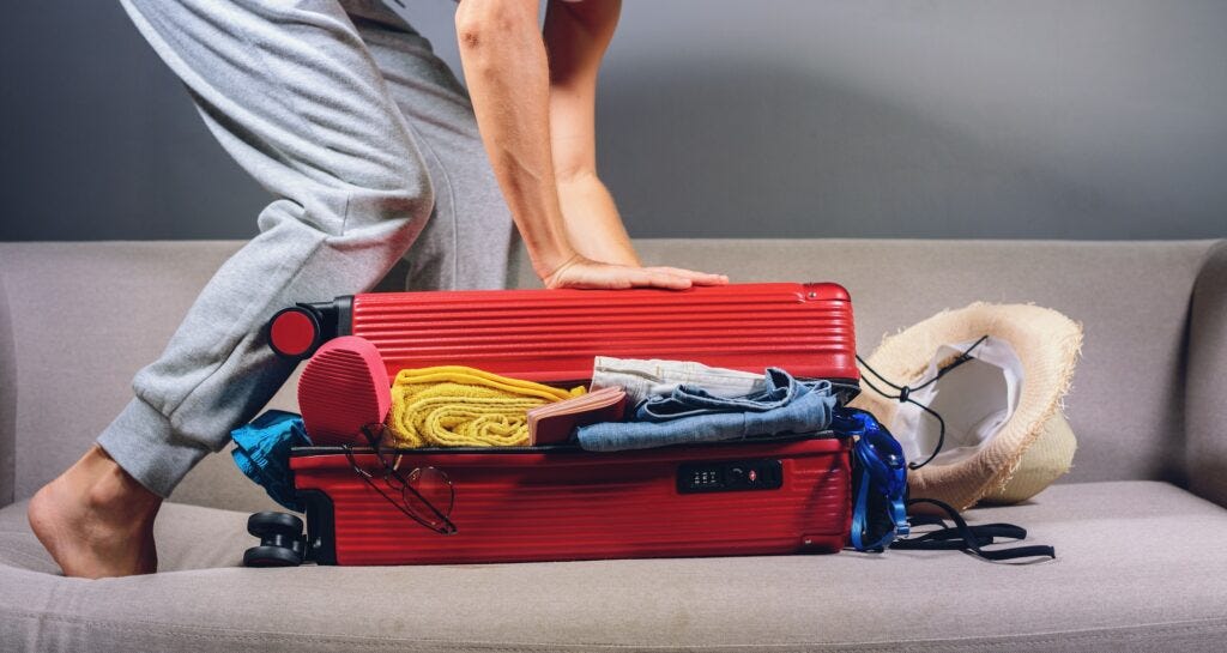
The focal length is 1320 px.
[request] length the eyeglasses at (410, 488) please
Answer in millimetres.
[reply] ~126 mm
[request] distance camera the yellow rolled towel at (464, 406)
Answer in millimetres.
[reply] ~1224 mm
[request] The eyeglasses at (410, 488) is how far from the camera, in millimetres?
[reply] ~1200 mm
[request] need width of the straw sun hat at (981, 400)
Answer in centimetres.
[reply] ~27.5 cm
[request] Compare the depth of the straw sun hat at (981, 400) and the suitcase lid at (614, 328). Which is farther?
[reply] the straw sun hat
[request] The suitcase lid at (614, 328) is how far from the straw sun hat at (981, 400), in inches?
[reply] ~22.7 in
